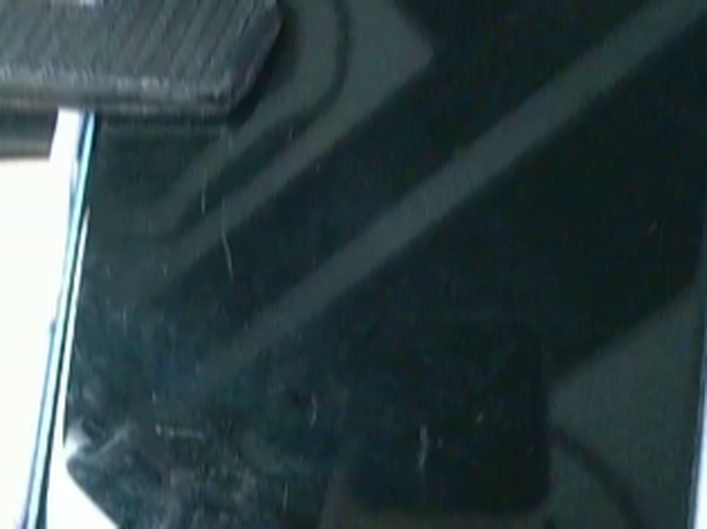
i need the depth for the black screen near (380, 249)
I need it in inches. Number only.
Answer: 3.7
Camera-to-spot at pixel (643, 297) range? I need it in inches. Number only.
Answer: 3.6
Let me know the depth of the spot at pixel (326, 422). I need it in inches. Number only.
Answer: 3.6
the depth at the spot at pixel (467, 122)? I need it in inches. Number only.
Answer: 3.8
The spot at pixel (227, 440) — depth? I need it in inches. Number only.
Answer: 3.6
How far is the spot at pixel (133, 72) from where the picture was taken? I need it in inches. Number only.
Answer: 3.7
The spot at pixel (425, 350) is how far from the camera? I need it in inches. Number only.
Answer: 3.6
